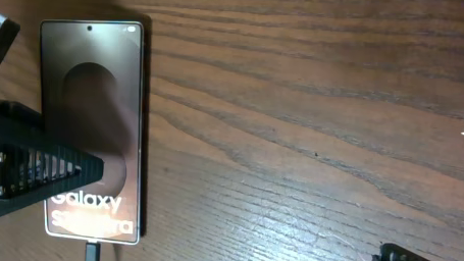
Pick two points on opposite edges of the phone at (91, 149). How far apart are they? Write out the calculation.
Real size ≈ 16.5 cm
Edges: (91, 21), (91, 241)
Apparent size = 241 - 21 = 220 px
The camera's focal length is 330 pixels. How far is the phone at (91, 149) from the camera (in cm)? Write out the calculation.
Distance = focal length · real size / apparent size = 330 · 16.5 / 220 = 24.8 cm
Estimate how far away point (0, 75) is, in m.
0.339
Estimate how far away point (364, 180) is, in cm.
16.7
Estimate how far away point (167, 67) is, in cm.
22.3
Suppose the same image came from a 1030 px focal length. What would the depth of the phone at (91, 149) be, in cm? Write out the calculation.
Distance = focal length · real size / apparent size = 1030 · 16.5 / 220 = 77.2 cm
